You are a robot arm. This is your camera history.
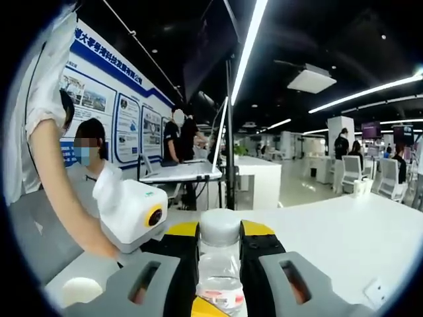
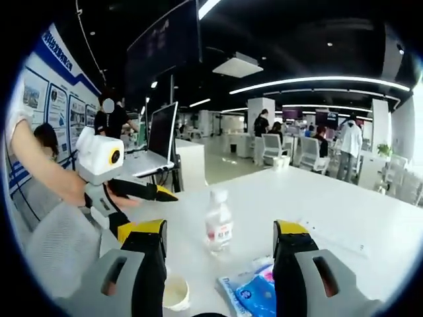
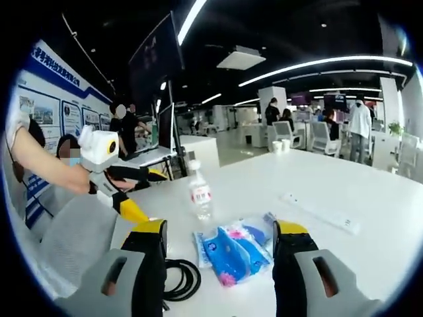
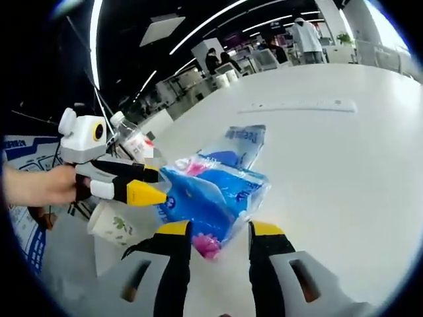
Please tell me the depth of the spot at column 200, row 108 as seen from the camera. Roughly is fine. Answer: 0.6m
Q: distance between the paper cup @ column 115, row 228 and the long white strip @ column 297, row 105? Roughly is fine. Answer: 0.4m
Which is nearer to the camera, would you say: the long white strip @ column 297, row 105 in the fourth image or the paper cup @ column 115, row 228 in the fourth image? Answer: the paper cup
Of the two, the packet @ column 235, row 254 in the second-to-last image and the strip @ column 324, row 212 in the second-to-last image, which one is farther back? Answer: the strip
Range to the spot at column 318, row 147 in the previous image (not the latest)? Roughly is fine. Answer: 2.1m
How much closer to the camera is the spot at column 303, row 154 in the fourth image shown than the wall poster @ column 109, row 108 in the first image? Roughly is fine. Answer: 1.3m
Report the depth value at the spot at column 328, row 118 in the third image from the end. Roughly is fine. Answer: 2.3m
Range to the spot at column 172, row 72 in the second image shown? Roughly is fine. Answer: 0.4m
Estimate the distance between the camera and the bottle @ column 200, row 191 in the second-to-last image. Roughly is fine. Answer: 0.4m
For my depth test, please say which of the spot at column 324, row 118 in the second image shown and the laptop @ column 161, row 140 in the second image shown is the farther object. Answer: the spot at column 324, row 118 in the second image shown
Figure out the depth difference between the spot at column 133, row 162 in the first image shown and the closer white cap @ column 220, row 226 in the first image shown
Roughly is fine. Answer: 2.0m
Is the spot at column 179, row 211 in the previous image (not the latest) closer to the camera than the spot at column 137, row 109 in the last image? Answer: yes
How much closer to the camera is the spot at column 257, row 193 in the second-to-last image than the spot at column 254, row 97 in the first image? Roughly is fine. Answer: 3.6m
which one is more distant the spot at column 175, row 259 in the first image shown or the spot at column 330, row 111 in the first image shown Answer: the spot at column 330, row 111 in the first image shown
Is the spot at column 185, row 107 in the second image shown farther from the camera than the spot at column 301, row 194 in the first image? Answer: yes
